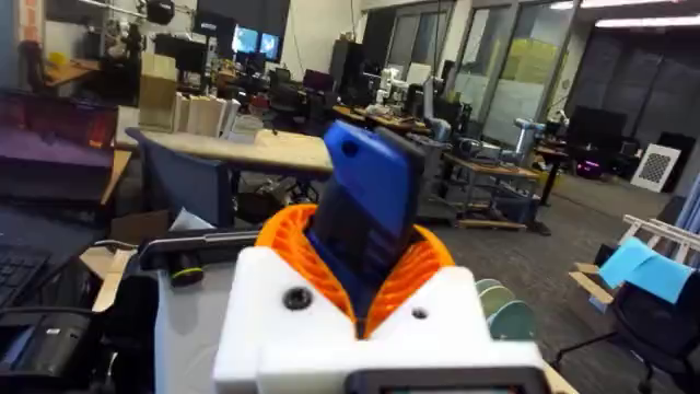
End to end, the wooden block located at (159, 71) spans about 0.4 metres.
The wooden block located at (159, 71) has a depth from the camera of 1.9 metres.
